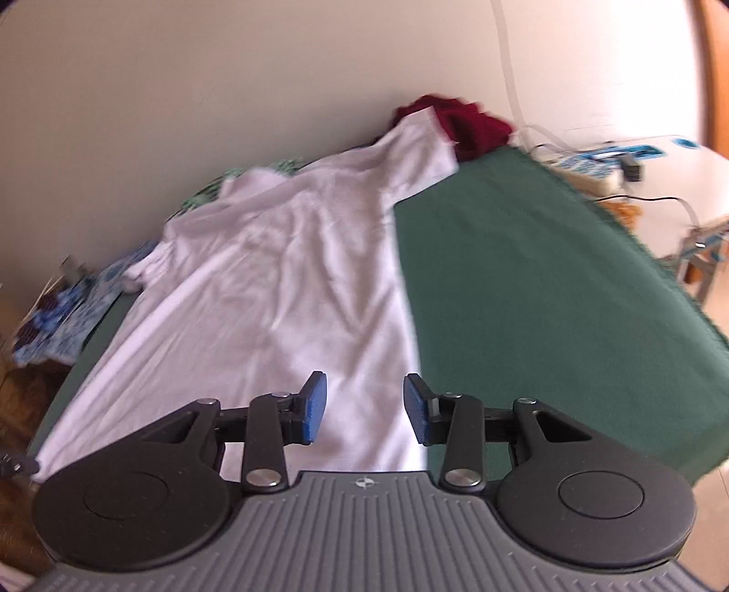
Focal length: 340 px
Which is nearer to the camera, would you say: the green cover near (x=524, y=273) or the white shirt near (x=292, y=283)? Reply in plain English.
Of the green cover near (x=524, y=273) and the white shirt near (x=292, y=283), the camera is closer to the green cover.
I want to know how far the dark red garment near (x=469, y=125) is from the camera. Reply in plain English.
The camera depth at the dark red garment near (x=469, y=125) is 497 millimeters.
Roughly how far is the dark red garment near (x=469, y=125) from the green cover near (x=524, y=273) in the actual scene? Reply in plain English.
The distance of the dark red garment near (x=469, y=125) from the green cover near (x=524, y=273) is about 324 millimeters.
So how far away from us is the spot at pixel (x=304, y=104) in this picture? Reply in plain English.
The z-distance from the camera to the spot at pixel (x=304, y=104) is 671 millimeters.
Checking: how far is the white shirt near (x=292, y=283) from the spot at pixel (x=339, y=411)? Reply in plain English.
The 3D distance between the white shirt near (x=292, y=283) and the spot at pixel (x=339, y=411) comes to 208 millimeters.
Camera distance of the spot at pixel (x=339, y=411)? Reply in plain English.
From where the picture was taken, the spot at pixel (x=339, y=411) is about 256 millimeters away.
